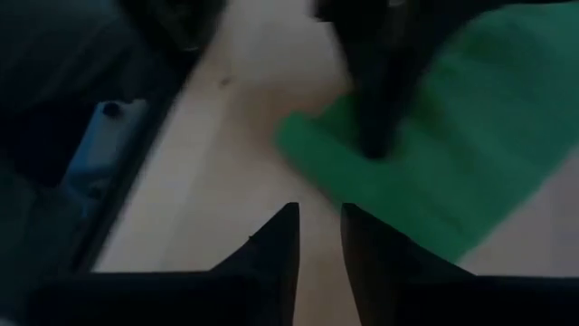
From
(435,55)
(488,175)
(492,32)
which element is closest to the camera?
(435,55)

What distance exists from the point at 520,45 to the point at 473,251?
12.1cm

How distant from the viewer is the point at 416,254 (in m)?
0.067

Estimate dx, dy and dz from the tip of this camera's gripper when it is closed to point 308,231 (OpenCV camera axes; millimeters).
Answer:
(-3, 14, 33)

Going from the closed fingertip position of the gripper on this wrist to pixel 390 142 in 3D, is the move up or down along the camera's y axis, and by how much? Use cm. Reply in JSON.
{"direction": "up", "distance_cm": 2.9}

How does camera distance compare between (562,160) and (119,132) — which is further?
(119,132)

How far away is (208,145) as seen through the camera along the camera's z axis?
166mm

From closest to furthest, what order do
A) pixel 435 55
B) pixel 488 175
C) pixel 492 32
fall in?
pixel 435 55, pixel 488 175, pixel 492 32

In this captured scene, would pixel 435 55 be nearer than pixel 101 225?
Yes

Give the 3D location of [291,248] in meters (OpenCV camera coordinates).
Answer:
(0.000, 0.021, 0.075)

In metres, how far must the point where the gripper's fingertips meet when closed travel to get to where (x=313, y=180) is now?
0.043

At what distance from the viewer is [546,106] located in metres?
0.151

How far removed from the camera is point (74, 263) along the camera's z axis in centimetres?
15.1

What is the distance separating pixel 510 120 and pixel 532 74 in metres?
0.033

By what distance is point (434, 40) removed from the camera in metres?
0.111

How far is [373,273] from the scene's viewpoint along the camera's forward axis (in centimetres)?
7.5

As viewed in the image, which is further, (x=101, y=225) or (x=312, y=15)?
(x=312, y=15)

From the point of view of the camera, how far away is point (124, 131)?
17.7 centimetres

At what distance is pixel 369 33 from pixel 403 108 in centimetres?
3.7

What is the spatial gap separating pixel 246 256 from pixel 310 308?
3.10 inches

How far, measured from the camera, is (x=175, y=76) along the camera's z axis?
0.187 m

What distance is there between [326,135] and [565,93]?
12.7 centimetres

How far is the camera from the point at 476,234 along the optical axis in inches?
5.19

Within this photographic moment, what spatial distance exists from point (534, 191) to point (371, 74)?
3.78 inches

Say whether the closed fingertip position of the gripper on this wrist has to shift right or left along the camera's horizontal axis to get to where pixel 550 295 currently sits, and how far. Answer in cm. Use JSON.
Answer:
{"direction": "right", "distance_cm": 2.1}

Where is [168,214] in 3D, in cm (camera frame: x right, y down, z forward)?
(-6.5, 2.6, 15.4)

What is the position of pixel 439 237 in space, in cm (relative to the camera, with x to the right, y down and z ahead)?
(6.7, 3.3, 13.3)
